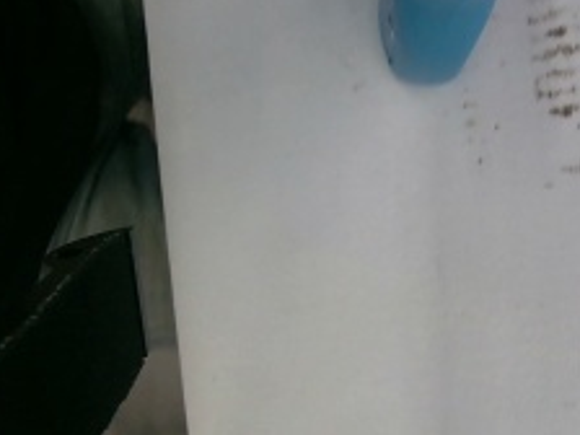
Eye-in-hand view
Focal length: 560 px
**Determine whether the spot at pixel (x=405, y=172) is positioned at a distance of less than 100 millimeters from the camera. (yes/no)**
no

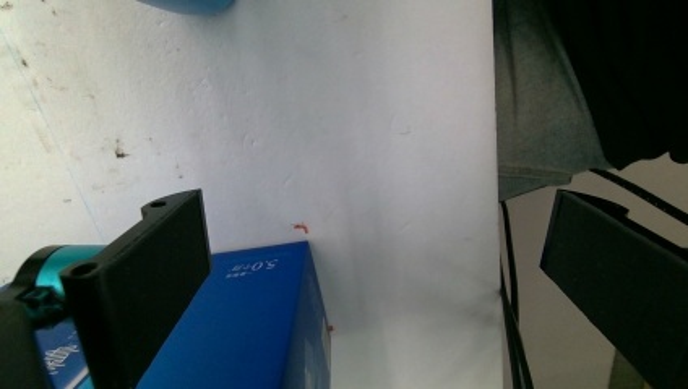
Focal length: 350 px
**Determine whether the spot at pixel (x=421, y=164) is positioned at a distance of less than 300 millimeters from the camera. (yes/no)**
yes

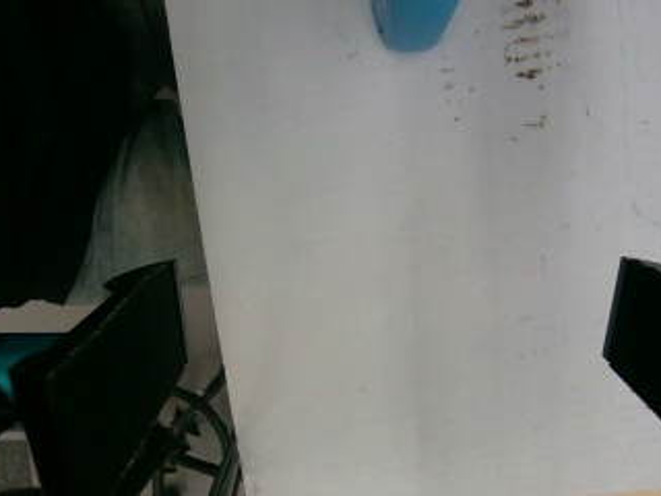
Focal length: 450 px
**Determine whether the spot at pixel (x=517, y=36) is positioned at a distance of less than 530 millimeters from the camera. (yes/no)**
yes

